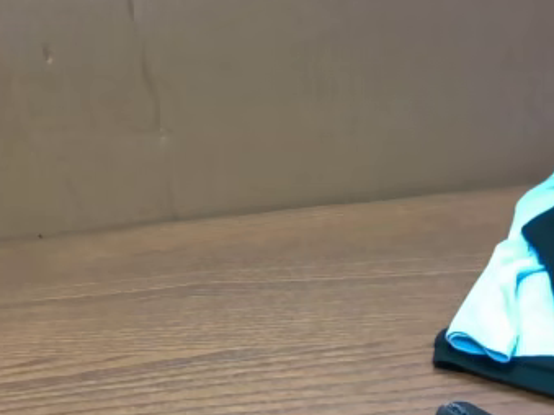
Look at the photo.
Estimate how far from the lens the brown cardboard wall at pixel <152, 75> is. 558 millimetres
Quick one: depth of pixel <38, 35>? 529 millimetres
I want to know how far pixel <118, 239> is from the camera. 613 millimetres
